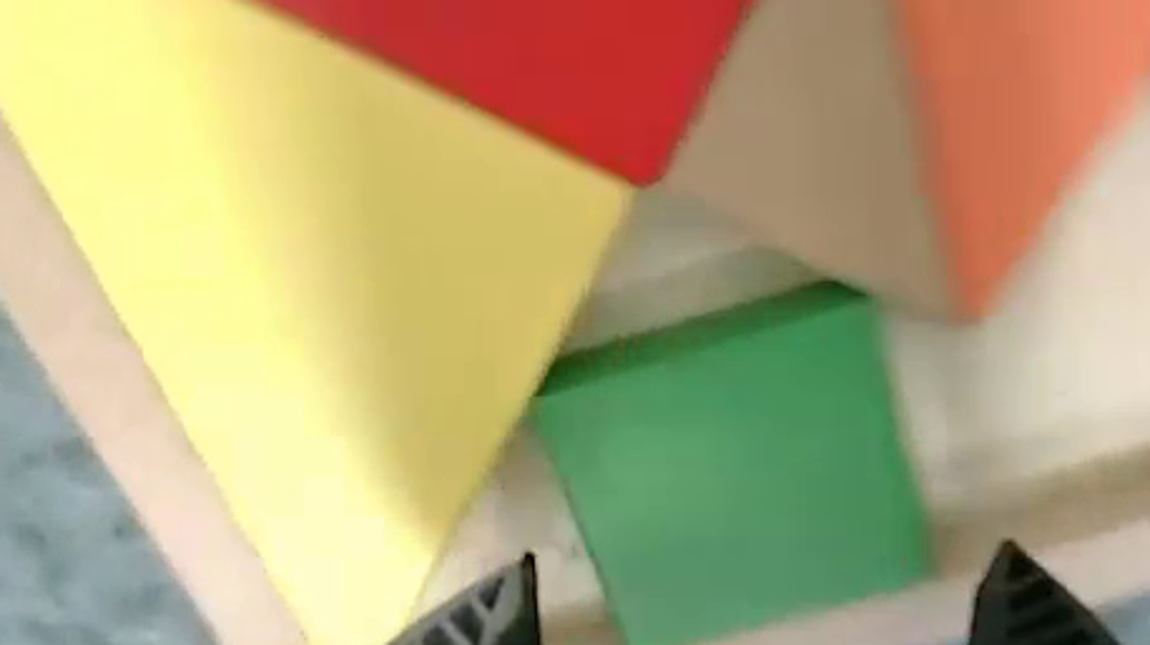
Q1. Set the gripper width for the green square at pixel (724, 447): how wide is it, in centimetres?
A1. Around 3.2 cm

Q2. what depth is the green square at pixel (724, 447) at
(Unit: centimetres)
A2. Around 11.0 cm

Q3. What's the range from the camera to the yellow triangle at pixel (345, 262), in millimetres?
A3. Around 93 mm

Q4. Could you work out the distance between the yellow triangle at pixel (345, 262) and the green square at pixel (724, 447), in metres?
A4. Around 0.039 m

